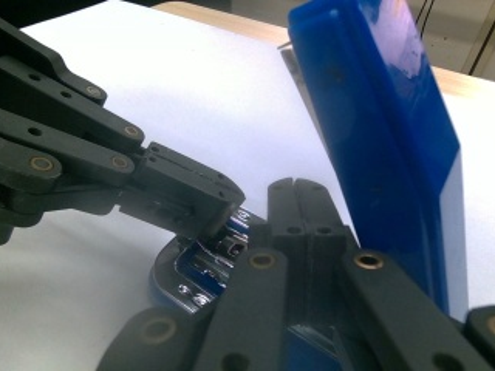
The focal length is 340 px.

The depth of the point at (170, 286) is 134 millimetres.
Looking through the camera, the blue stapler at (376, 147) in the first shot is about 66 millimetres away.
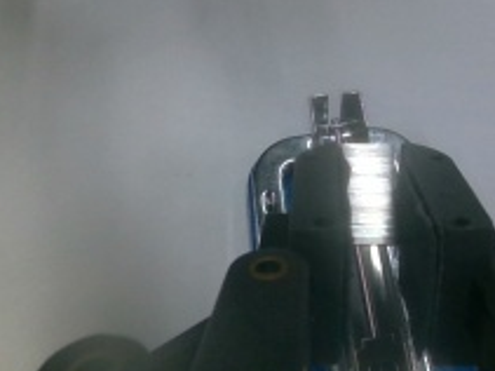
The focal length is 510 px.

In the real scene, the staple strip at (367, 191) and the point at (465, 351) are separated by 32 millimetres, point to point.
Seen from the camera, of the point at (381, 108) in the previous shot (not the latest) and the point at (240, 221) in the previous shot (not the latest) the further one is the point at (240, 221) in the previous shot (not the latest).
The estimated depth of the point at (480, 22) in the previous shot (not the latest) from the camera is 1104 millimetres.
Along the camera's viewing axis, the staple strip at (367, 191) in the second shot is 92 millimetres out.
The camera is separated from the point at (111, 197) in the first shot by 110 millimetres.
